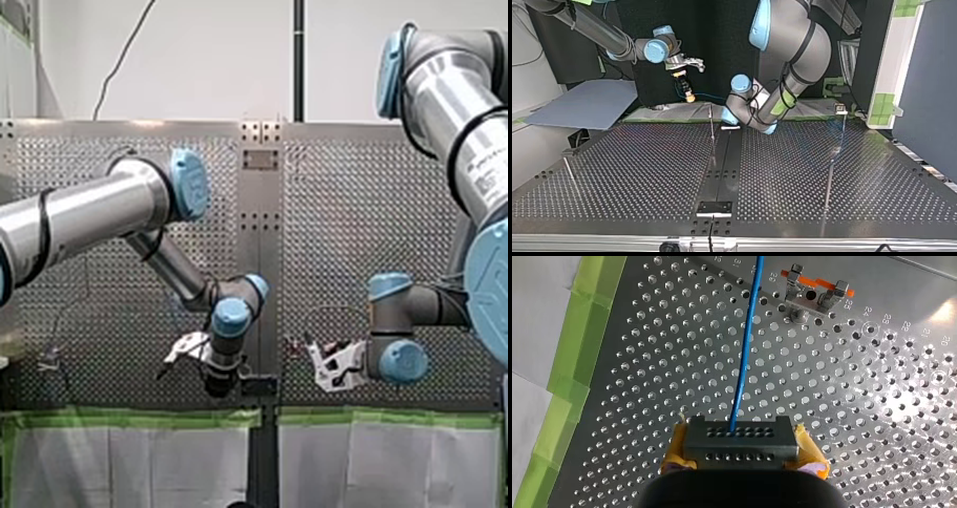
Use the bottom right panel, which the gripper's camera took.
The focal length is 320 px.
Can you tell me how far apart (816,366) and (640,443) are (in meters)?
0.217

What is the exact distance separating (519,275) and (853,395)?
1.302ft

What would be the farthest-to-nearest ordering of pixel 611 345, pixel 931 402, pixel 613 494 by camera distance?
pixel 613 494 → pixel 611 345 → pixel 931 402

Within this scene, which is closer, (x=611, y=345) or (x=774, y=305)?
(x=774, y=305)

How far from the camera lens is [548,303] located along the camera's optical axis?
0.361 m

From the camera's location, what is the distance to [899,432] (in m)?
0.327

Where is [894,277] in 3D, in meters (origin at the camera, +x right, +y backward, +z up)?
(0.154, -0.307, 0.110)

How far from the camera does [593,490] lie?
386 millimetres

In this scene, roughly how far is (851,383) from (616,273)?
27.7cm

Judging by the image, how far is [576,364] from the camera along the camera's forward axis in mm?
365

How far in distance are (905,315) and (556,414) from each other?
1.307 ft

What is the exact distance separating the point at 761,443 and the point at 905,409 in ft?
0.852

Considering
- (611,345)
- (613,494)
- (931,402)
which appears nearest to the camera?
(931,402)

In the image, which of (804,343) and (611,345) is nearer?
(804,343)

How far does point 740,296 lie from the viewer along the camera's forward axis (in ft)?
1.080

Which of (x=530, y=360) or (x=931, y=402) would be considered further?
(x=530, y=360)

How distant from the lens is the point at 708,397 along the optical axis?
351 millimetres

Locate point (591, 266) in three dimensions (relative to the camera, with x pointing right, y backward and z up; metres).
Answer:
(-0.158, -0.347, 0.135)

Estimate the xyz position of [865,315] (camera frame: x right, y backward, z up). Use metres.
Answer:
(0.129, -0.316, 0.075)

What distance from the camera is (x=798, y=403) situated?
1.104 ft

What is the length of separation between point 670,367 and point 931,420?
278 mm

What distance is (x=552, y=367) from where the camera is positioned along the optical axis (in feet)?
1.215

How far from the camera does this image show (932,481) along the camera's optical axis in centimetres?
33.0
